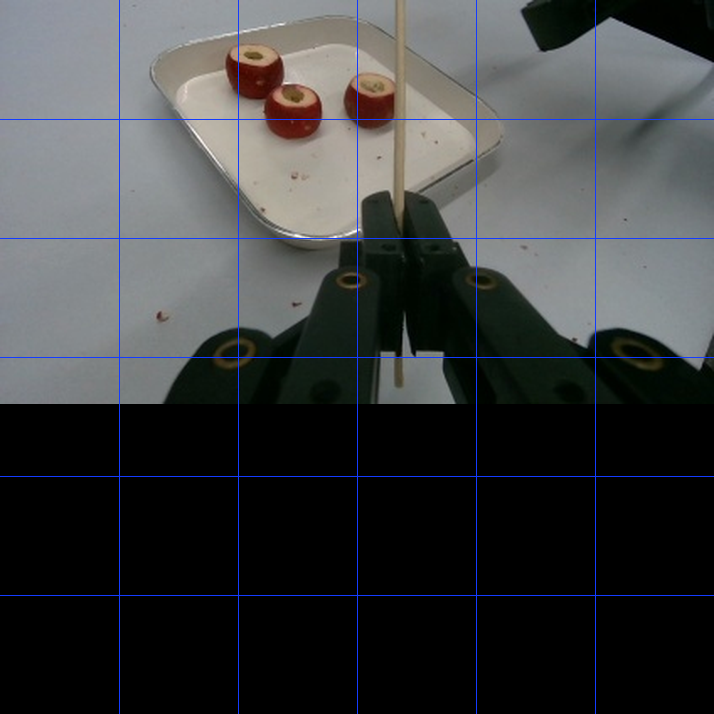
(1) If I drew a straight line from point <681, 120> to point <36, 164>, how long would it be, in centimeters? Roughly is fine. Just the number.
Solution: 41
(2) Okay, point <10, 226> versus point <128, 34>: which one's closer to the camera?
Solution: point <10, 226>
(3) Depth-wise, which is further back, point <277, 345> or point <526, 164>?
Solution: point <526, 164>
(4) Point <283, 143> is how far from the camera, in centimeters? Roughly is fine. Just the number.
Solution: 19
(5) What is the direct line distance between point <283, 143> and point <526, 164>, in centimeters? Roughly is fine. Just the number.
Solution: 14
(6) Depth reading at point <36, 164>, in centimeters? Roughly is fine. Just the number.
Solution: 16
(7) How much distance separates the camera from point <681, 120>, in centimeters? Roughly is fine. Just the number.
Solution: 28
